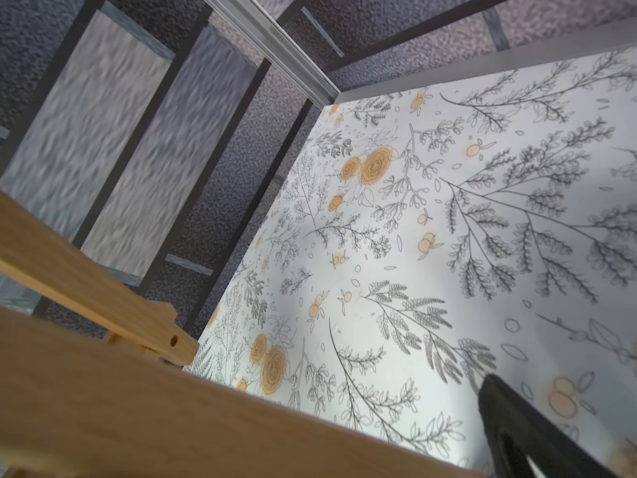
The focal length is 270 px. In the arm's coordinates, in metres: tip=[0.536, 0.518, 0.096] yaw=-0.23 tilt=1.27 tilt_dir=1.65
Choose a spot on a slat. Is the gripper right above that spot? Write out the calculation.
Slat: at (137, 419)
Spot straight below the gripper: (443, 416)
Gap right in the picture ≈ 0.023 m (measured in the arm's xy plane; from this camera angle, the point appears left of the landing spot)
Gap up in the picture ≈ -0.015 m
Picture right, in the arm's axes = (cos(yaw), sin(yaw)) = (cos(-0.23), sin(-0.23)) = (0.974, -0.228)
Picture up, in the arm's axes = (-sin(yaw), cos(yaw)) = (0.228, 0.974)
Move = gap right × picture right + gap up × picture up = 0.023 × (0.974, -0.228) + (-0.015) × (0.228, 0.974) = (0.019, -0.020) m
Target = tip + move = (0.536, 0.518) + (0.019, -0.020) = (0.555, 0.498) m
Length of the move = √(0.019² + (-0.020)²) = 0.028 m
Lined up (within 0.02 m)? 0.028 ≥ 0.02, so no
